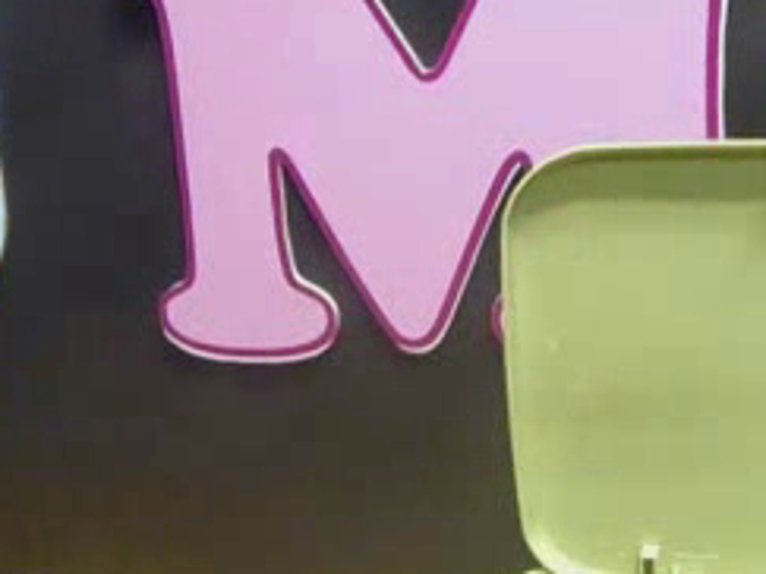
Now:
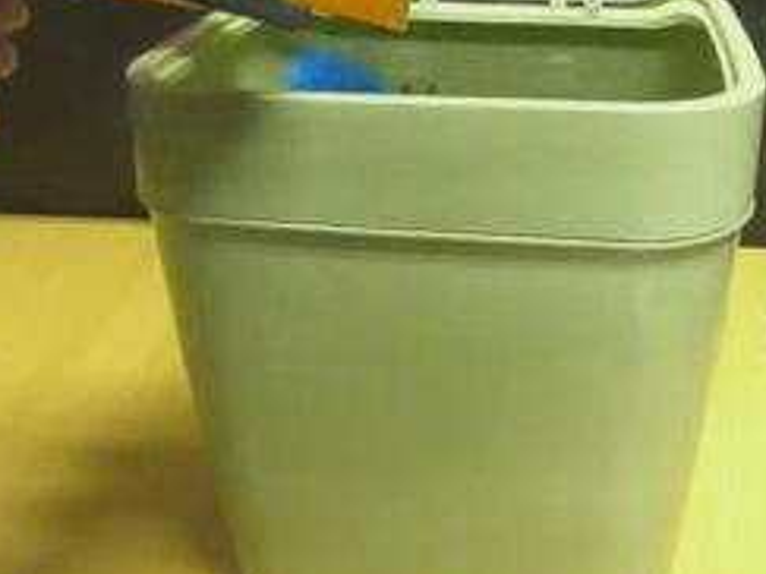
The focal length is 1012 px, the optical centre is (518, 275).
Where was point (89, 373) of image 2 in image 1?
out of view
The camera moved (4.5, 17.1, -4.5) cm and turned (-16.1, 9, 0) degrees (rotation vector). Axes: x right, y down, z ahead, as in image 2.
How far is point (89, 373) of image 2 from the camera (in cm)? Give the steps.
In image 1: out of view, so can't triangulate
Depth by eye ≈ 60.2 cm
